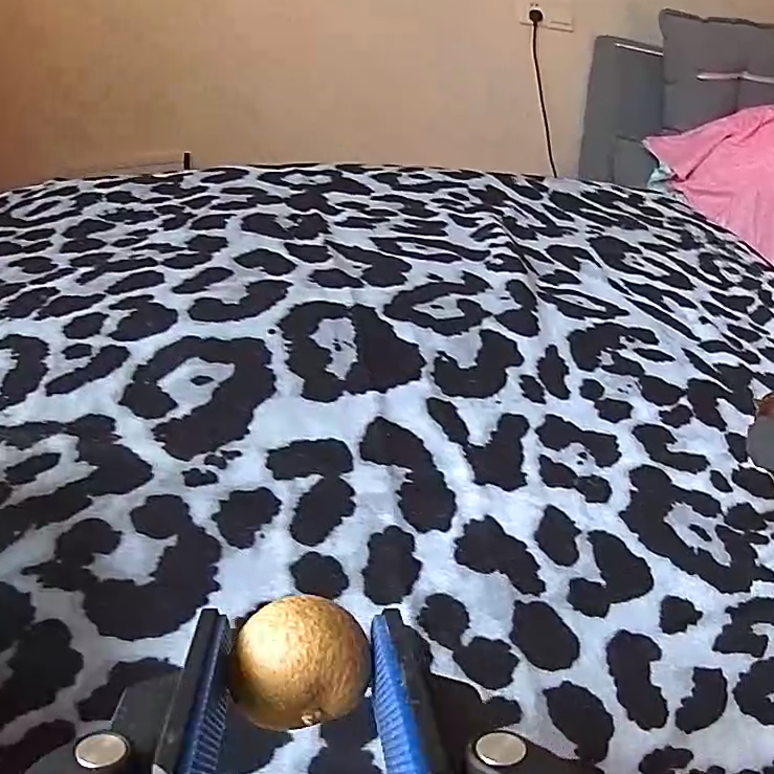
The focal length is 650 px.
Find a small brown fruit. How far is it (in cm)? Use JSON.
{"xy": [299, 654], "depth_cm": 11.0}
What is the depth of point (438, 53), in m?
1.389
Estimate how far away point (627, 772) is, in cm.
16.2
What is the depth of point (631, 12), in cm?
131.2
